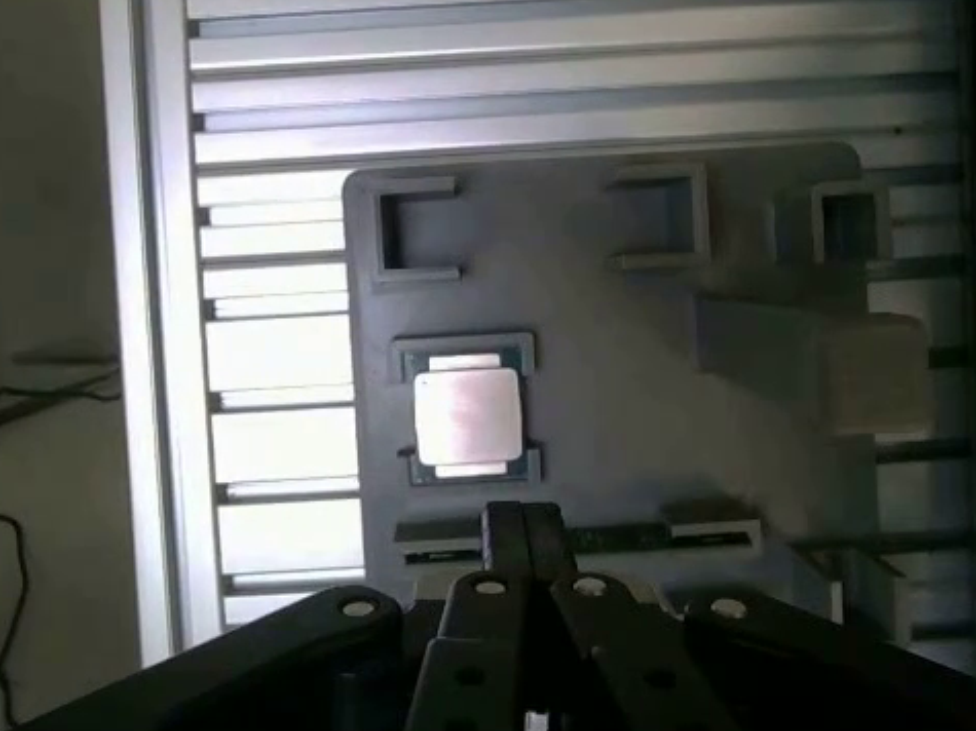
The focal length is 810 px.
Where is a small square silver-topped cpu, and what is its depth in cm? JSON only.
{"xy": [465, 411], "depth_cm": 31.8}
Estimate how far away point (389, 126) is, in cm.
33.8
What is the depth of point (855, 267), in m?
0.333
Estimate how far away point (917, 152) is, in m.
0.339
